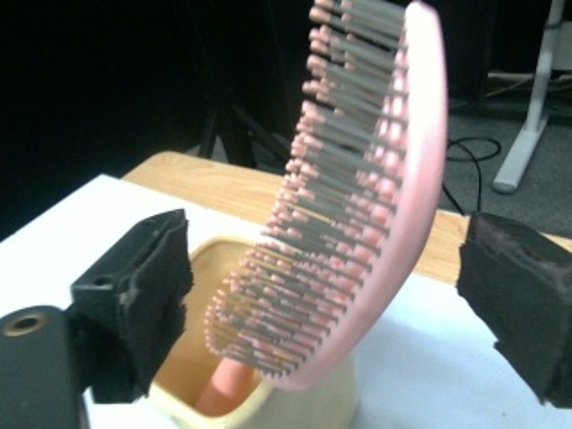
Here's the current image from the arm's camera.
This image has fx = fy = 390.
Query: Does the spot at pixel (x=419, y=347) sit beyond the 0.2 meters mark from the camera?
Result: Yes.
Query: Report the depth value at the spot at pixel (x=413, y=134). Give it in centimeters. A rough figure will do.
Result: In this image, the depth of the spot at pixel (x=413, y=134) is roughly 7 centimeters.
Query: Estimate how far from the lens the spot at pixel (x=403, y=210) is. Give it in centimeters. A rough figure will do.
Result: Along the camera's viewing axis, the spot at pixel (x=403, y=210) is 7 centimeters out.
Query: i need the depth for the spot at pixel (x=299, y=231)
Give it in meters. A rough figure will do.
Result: From the viewpoint of this photo, the spot at pixel (x=299, y=231) is 0.09 meters away.
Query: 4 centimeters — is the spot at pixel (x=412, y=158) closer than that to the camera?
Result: No.
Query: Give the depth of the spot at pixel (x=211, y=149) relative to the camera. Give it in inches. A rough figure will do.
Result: In camera coordinates, the spot at pixel (x=211, y=149) has a depth of 59 inches.
